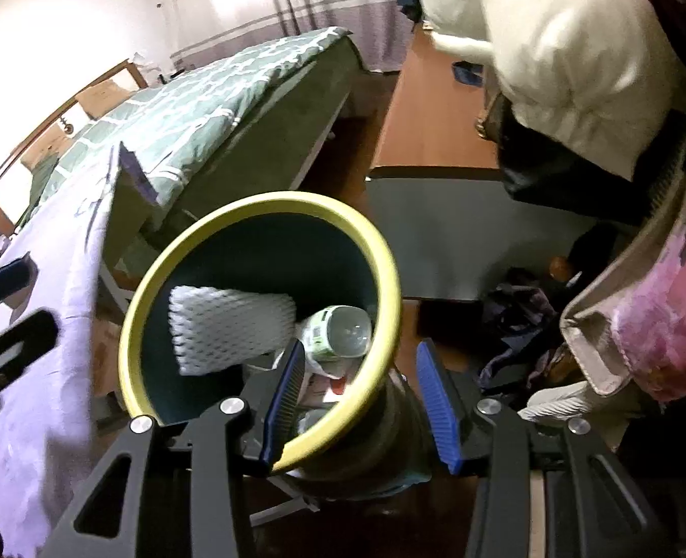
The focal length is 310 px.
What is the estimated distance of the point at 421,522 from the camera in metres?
0.581

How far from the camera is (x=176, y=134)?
0.830m

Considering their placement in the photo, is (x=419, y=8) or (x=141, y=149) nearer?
(x=141, y=149)

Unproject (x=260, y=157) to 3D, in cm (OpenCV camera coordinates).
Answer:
(-26.3, -37.8, 90.5)

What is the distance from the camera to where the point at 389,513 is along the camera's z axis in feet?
2.010

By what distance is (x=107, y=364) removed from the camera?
3.366 feet

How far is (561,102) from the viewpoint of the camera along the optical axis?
10.7 centimetres

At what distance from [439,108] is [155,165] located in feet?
2.403

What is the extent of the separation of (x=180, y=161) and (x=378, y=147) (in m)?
0.502

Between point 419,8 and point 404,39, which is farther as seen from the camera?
point 404,39

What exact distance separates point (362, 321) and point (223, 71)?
179.7 centimetres

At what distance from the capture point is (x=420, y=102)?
0.598 m

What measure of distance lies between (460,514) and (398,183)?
769 millimetres

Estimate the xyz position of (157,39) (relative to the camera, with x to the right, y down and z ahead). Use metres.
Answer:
(-2.006, -2.466, 2.092)

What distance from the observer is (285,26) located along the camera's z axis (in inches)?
81.56

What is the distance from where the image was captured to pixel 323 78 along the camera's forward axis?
1264 millimetres

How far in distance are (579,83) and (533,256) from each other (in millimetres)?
510

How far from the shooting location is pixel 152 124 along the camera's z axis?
1.151 m

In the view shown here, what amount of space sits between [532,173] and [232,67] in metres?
1.817

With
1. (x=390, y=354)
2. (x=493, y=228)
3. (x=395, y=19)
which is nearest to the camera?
(x=390, y=354)

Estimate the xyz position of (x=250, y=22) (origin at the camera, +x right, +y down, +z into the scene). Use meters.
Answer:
(-0.900, -2.355, 2.059)

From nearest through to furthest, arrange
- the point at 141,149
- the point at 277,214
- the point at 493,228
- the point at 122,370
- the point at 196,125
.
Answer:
the point at 122,370 → the point at 277,214 → the point at 493,228 → the point at 196,125 → the point at 141,149
